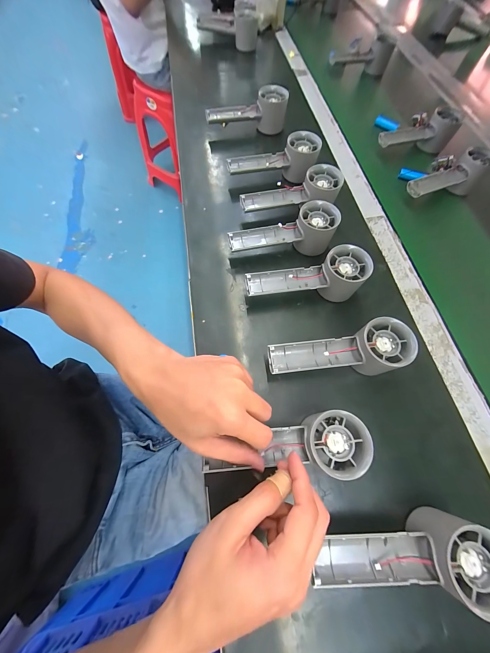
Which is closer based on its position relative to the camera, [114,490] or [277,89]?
[114,490]

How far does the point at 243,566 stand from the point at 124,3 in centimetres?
127.6

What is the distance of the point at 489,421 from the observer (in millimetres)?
276

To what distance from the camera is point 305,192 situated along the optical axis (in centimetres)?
37.0

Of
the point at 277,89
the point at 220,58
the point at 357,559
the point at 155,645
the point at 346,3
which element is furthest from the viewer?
the point at 346,3

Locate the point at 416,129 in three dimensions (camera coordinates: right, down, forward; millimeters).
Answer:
(343, -395, 467)

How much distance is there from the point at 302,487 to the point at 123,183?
1725 mm

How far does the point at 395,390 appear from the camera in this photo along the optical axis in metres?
0.290

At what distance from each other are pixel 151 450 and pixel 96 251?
46.23 inches

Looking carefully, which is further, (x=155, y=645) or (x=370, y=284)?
(x=370, y=284)

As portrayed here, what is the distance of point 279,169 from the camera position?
40.7cm

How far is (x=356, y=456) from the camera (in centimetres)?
21.7

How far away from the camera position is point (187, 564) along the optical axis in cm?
16.5

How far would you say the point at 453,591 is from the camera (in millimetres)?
193

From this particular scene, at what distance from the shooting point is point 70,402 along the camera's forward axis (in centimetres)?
33.7

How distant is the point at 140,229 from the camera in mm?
1221

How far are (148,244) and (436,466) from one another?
1311mm

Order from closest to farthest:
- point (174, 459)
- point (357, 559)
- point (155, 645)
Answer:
point (155, 645), point (357, 559), point (174, 459)

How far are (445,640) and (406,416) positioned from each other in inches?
7.37

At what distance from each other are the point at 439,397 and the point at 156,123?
157.5 centimetres

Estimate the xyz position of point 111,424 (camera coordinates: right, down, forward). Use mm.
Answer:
(-206, 151, 361)

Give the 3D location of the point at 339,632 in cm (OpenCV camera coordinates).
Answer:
(8.3, 26.9, 20.5)

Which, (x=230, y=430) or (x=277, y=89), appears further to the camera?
(x=277, y=89)
